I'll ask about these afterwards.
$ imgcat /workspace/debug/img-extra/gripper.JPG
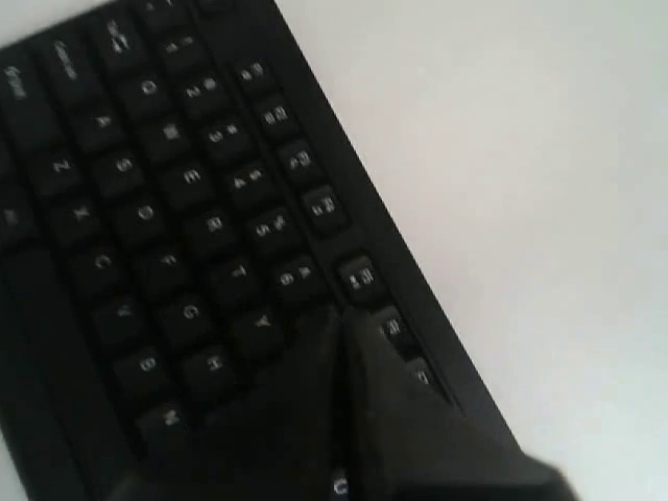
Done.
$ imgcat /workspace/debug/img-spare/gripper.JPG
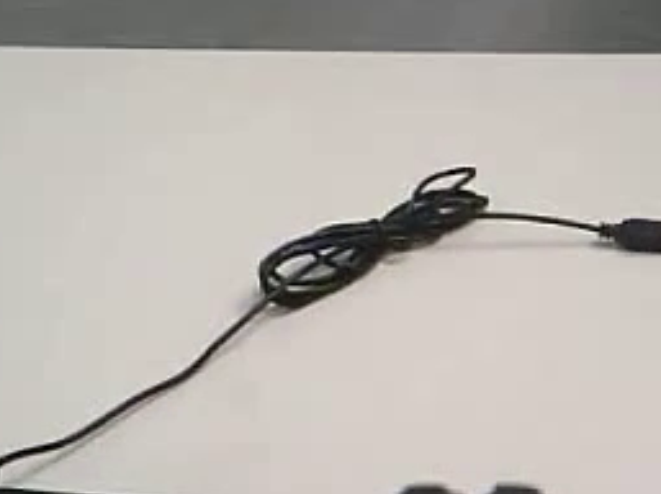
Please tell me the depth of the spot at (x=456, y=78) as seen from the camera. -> Approx. 24.5 in.
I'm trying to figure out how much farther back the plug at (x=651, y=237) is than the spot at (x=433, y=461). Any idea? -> Approx. 3.6 in.
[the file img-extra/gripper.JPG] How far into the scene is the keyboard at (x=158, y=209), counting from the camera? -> Approx. 6.8 in.
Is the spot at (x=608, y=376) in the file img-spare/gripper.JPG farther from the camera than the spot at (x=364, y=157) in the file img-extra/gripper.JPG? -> Yep.
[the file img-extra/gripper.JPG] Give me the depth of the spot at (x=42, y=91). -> Approx. 7.1 in.
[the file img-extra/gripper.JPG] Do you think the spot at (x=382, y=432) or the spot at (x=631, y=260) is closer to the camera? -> The spot at (x=382, y=432).
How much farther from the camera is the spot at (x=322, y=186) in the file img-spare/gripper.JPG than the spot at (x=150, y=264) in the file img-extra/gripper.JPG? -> 14.4 in.
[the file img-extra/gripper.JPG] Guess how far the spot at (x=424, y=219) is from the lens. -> Approx. 7.6 in.
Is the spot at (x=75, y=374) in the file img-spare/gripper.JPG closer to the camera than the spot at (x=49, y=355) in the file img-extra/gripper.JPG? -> Nope.
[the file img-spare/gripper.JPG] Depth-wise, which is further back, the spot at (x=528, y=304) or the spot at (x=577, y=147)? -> The spot at (x=577, y=147).
